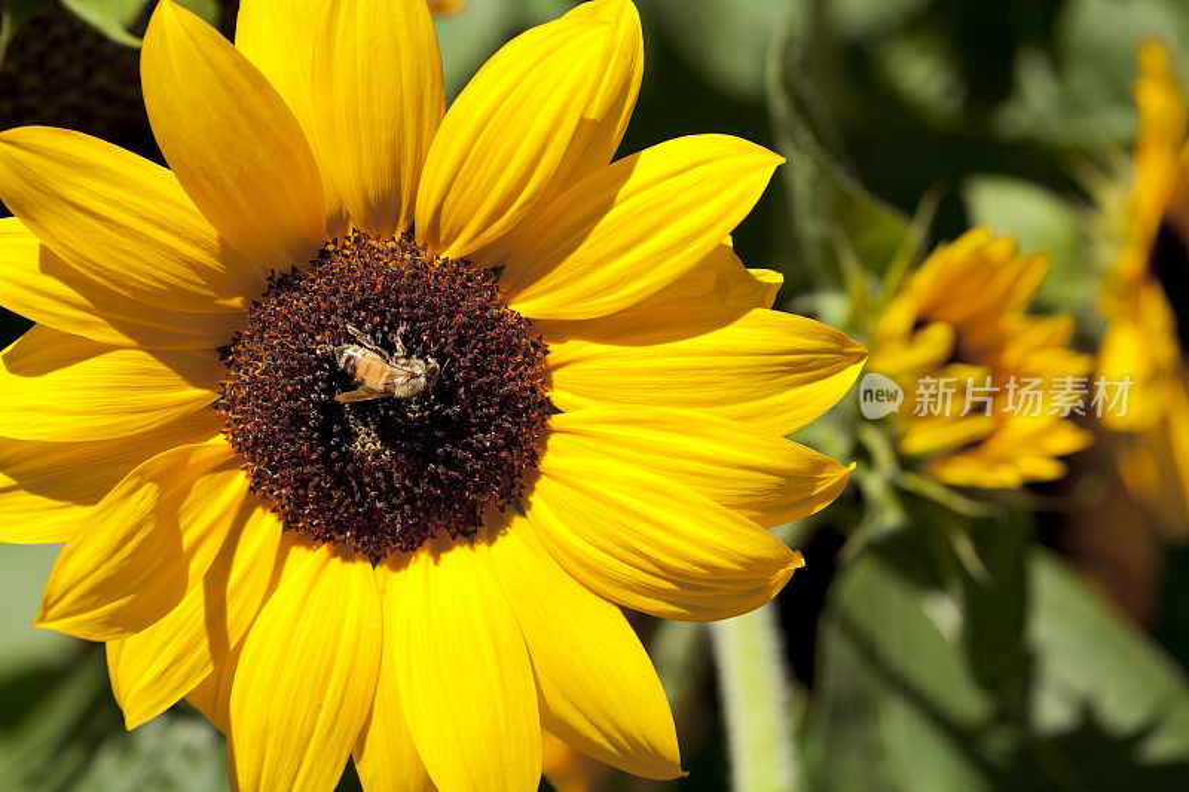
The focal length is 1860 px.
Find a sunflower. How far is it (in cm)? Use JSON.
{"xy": [981, 367], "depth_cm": 29.4}
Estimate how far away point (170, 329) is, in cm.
25.4
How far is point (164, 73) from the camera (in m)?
0.234
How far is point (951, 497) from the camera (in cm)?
29.1
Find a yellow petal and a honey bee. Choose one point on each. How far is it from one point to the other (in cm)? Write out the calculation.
Yellow petal: at (717, 372), depth ≈ 25.0 cm
Honey bee: at (382, 369), depth ≈ 25.2 cm
Offset in the image plane ≈ 4.5 cm
Depth offset = 25.2 − 25.0 = 0.2 cm
Distance = √(offset in the image plane² + depth offset²) = √(4.5² + 0.2²) = 4.5 cm
